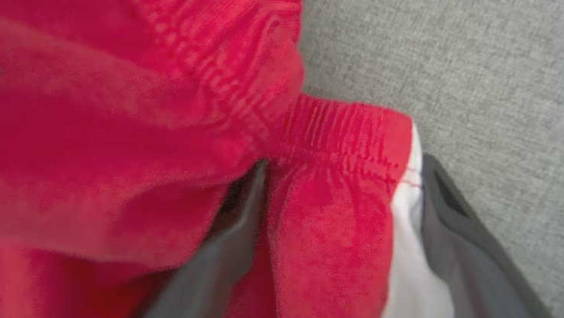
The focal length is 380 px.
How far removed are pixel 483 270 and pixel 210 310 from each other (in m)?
0.054

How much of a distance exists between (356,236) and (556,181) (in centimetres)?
5.3

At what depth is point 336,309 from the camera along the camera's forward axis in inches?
3.47

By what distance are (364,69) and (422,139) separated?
2.6 cm

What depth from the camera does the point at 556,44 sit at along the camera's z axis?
0.299 feet

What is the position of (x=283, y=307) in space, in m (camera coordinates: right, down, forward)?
(0.001, 0.035, 0.091)

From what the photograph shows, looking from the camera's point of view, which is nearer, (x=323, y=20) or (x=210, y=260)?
(x=210, y=260)

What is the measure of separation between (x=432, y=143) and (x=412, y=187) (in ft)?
0.048

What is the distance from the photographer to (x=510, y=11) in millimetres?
96

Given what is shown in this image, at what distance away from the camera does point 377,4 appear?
0.107 metres

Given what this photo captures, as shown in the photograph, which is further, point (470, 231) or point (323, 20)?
point (323, 20)

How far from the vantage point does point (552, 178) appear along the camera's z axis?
87 millimetres

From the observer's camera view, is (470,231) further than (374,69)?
No

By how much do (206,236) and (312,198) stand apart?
0.026 metres

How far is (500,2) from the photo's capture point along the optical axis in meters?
0.097

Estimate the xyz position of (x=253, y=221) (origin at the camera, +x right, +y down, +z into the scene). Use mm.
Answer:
(-7, 15, 96)

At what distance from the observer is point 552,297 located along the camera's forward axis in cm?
8.4

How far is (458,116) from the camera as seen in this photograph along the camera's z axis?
96 mm

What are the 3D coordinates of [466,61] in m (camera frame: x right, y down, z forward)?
(0.051, -0.027, 0.097)

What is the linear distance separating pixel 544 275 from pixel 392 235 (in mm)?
38

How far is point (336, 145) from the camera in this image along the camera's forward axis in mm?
96
